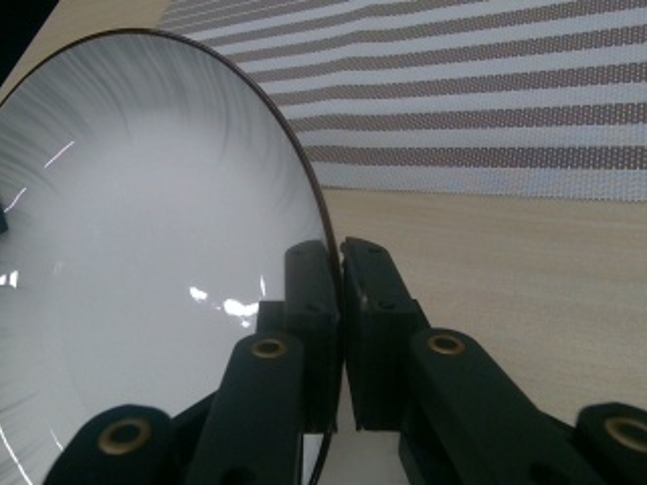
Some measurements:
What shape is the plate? Round or oval, with a curved rim
distance the spot at pixel [641, 176] and the plate at [128, 233]
(Unit: meters) Digits only. 0.210
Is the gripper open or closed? Nearly closed, on the plate's rim
Could you tell me how far apart the spot at pixel [45, 130] and the spot at pixel [142, 182] really are in meters? Digits only. 0.047
The spot at pixel [199, 53] to the spot at pixel [108, 106], how far in meters? Digits only. 0.053
How far apart, point to point, are the spot at pixel [9, 130] and the spot at pixel [377, 205] in meters? Digits only. 0.168
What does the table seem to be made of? The table seems to be made of light wood or a wood-look material.
